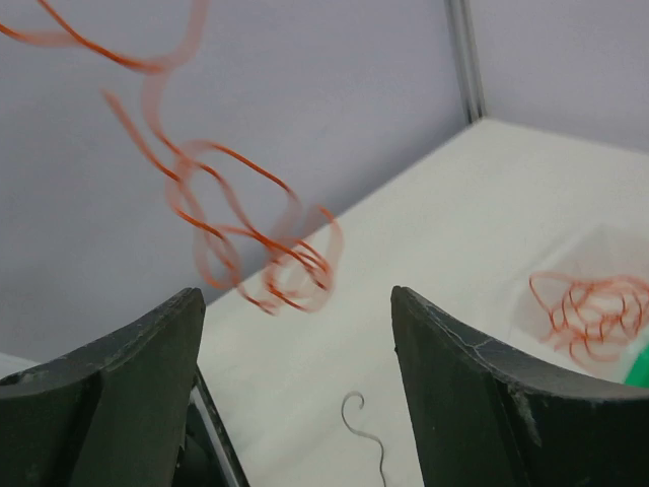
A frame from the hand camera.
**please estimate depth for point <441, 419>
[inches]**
Approximately 3.9 inches.

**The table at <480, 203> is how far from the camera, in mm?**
Estimated at 695 millimetres.

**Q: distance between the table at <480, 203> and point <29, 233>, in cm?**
About 66.7 centimetres apart.

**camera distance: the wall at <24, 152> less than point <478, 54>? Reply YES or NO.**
YES

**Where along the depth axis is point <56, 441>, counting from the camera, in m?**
About 0.058 metres from the camera.

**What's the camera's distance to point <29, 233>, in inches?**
Roughly 23.3 inches from the viewpoint.

